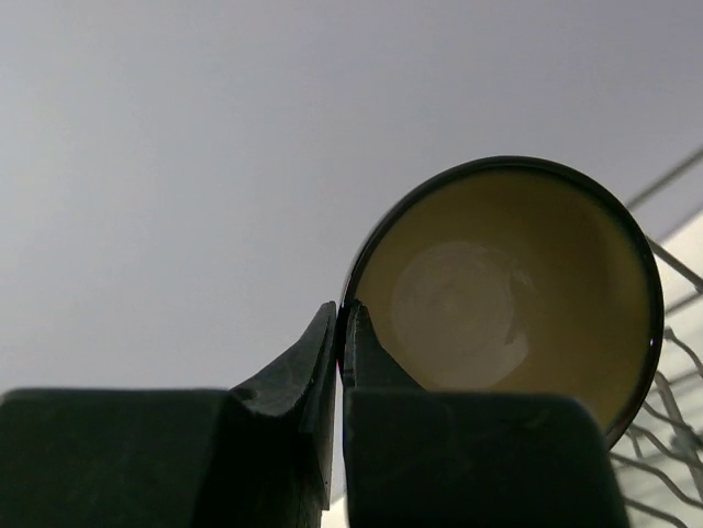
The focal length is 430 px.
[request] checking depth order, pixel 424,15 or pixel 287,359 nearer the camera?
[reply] pixel 287,359
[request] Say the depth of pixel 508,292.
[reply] about 16.6 centimeters
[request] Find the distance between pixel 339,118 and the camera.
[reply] about 40.5 centimeters
